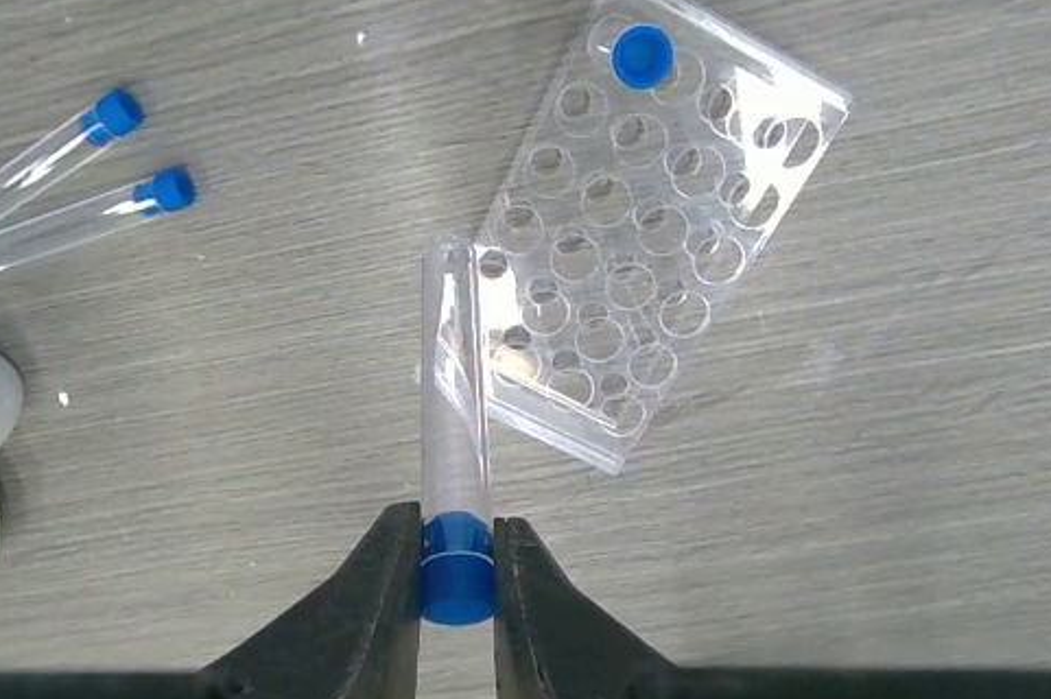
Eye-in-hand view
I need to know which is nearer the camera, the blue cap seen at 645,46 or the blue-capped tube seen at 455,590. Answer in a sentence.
Of the blue cap seen at 645,46 and the blue-capped tube seen at 455,590, the shallower in depth is the blue-capped tube.
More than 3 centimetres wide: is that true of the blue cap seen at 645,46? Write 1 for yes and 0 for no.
0
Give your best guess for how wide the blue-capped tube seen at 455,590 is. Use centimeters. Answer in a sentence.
The width of the blue-capped tube seen at 455,590 is 1.1 centimetres.
